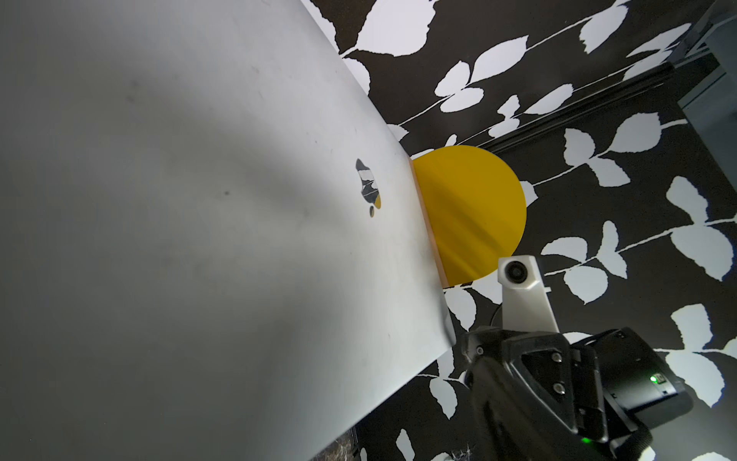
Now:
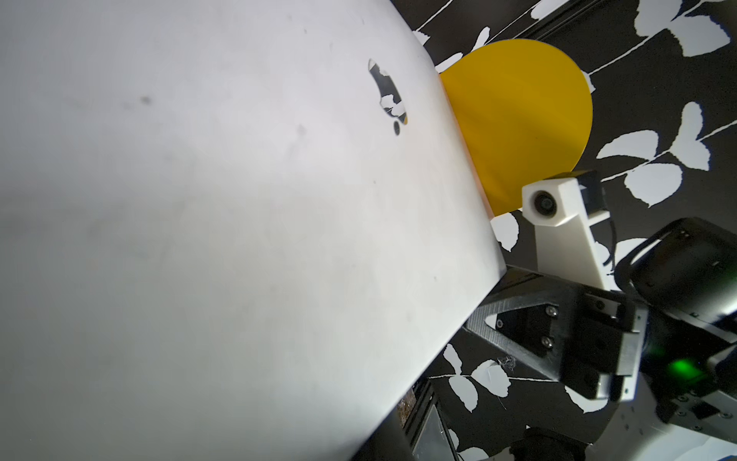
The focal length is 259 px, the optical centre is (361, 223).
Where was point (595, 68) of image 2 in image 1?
[537, 181]
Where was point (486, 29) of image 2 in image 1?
[454, 136]
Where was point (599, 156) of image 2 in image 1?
[543, 252]
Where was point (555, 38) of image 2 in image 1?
[507, 154]
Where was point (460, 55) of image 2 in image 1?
[431, 150]
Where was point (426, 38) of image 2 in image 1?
[404, 133]
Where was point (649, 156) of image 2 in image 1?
[581, 259]
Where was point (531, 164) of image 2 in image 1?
[480, 244]
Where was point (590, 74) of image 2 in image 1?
[533, 185]
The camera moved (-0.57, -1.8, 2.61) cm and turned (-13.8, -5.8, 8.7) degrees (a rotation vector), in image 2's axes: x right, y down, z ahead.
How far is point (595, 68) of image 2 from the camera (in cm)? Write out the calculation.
Same point in image 1: (537, 181)
Lens distortion: small, but non-square pixels can throw off triangulation
Estimated depth ≈ 52.7 cm
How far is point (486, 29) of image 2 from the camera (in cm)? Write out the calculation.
Same point in image 1: (454, 136)
Lens distortion: small, but non-square pixels can throw off triangulation
Estimated depth ≈ 49.9 cm
